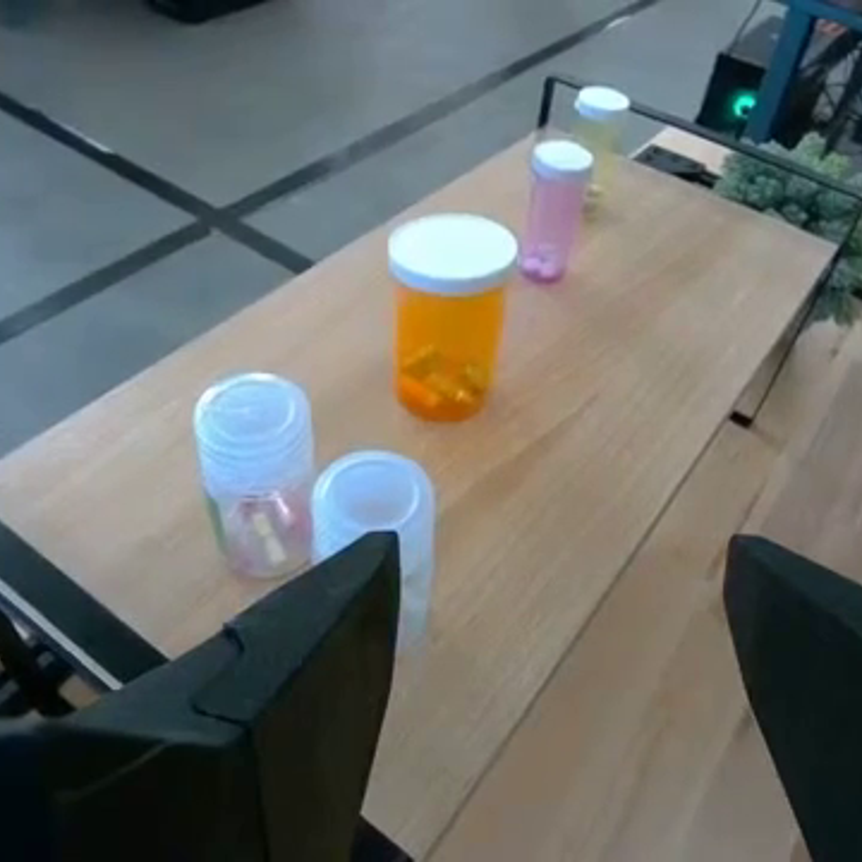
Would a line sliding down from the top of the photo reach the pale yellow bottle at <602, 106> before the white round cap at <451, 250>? Yes
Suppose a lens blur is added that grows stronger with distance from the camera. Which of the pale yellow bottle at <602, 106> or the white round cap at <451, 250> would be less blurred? The white round cap
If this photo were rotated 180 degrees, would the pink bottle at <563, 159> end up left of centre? Yes
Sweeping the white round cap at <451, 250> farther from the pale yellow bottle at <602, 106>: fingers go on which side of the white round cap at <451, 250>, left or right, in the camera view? Right
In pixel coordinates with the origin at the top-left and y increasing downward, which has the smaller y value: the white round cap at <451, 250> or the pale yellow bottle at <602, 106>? The pale yellow bottle
